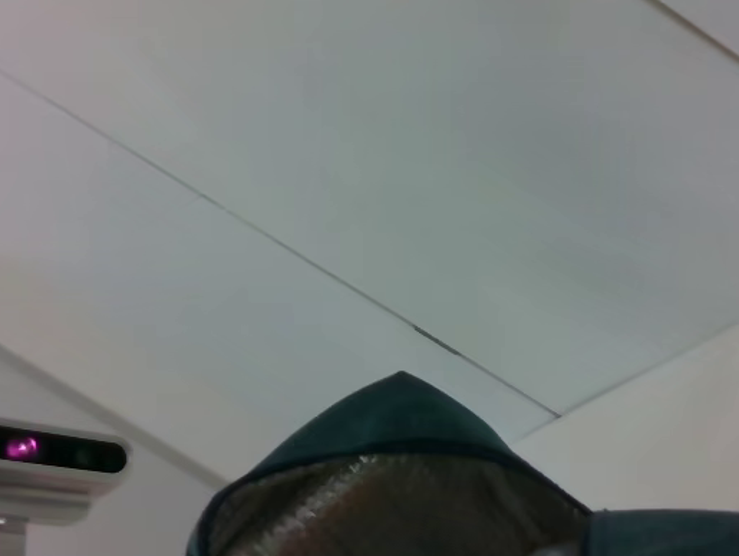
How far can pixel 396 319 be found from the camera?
2.254 feet

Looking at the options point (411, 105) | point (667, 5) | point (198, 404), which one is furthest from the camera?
point (198, 404)

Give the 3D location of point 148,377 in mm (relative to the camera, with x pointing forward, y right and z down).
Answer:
(1032, -260, 117)

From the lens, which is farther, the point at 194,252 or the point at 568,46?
the point at 194,252

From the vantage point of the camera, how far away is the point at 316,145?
56.9cm

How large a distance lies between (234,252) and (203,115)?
14.8 centimetres

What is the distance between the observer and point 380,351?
0.74 m

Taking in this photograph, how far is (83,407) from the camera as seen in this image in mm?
1252

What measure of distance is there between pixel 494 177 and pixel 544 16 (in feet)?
0.38

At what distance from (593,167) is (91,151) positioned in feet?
1.32

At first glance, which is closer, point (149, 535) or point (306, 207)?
point (306, 207)

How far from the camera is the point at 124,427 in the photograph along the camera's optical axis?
124.3cm

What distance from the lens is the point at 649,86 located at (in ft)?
1.42

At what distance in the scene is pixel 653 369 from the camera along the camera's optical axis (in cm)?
60.5

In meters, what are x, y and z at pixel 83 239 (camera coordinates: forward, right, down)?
(0.820, -0.264, -0.036)

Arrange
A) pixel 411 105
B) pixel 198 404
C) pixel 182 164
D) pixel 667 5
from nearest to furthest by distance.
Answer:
pixel 667 5 < pixel 411 105 < pixel 182 164 < pixel 198 404

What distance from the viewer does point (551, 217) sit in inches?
20.88

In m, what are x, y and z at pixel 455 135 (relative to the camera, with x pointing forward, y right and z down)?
(0.510, 0.050, -0.083)

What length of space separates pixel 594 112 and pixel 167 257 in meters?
0.44

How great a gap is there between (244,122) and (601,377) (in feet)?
1.04

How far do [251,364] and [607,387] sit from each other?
14.62 inches

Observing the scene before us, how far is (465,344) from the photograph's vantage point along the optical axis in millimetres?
678
